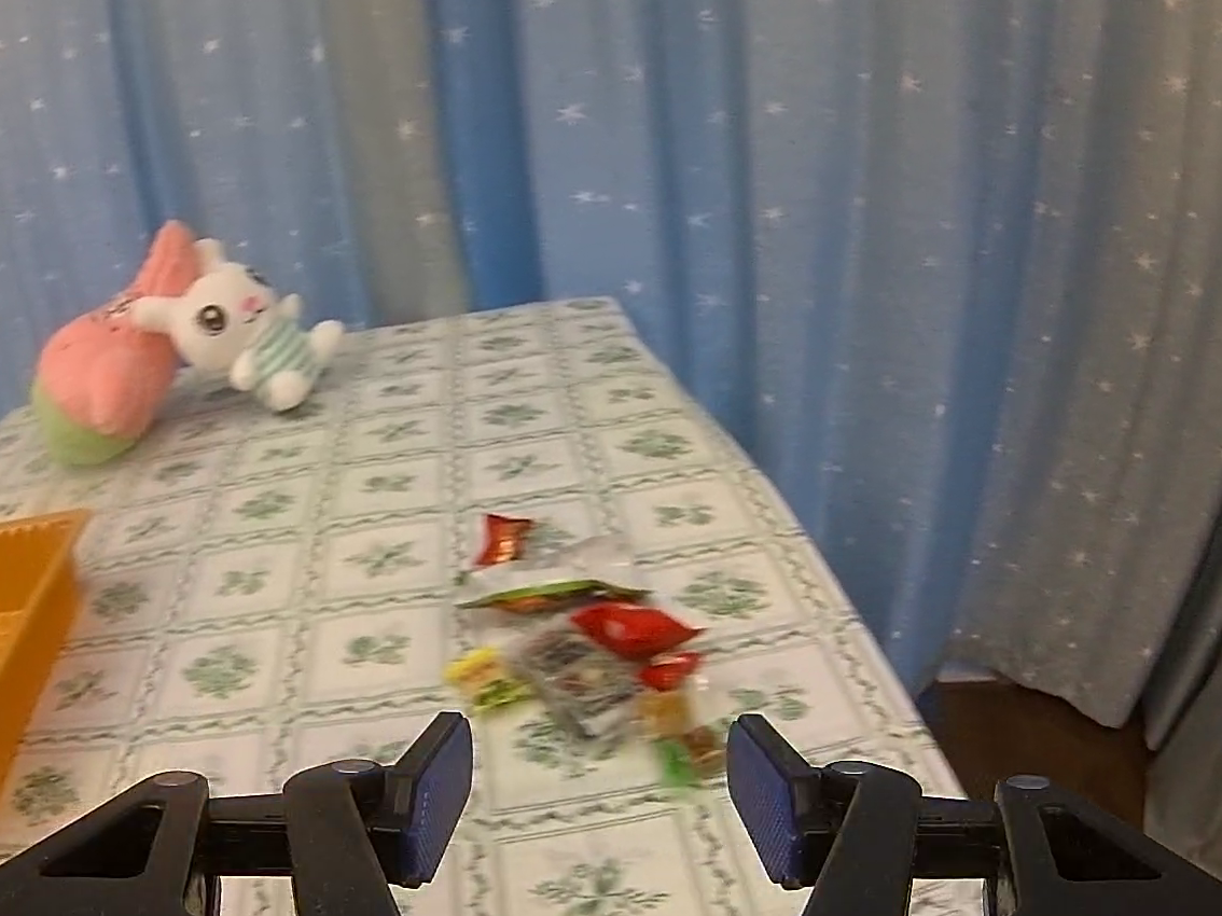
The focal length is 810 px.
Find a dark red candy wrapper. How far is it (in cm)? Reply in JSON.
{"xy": [640, 632], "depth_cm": 41.4}
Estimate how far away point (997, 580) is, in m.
1.231
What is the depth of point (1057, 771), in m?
1.200
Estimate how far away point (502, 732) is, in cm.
39.6
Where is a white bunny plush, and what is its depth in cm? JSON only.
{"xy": [233, 330], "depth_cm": 66.5}
